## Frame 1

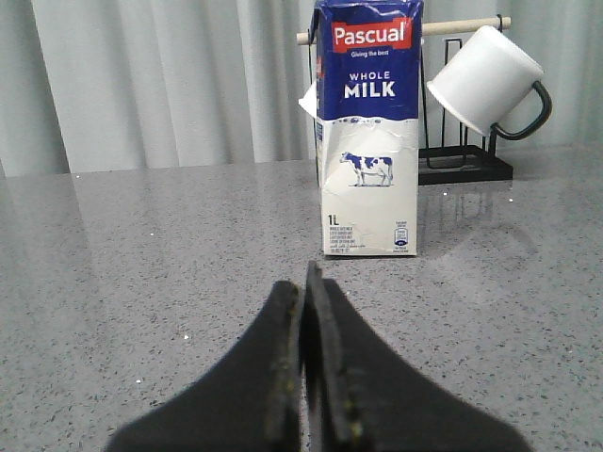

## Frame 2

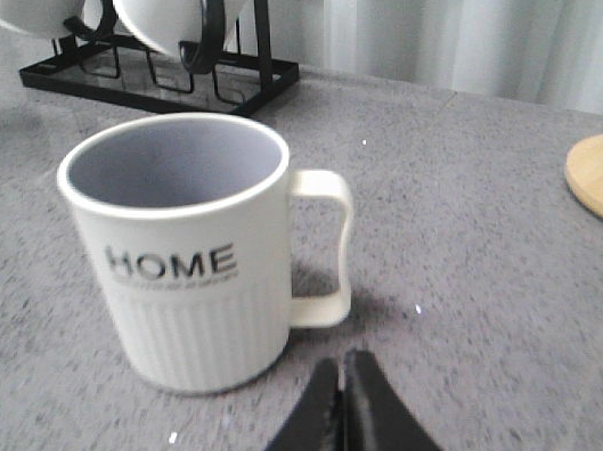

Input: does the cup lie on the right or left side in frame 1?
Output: right
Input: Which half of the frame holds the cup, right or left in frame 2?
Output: left
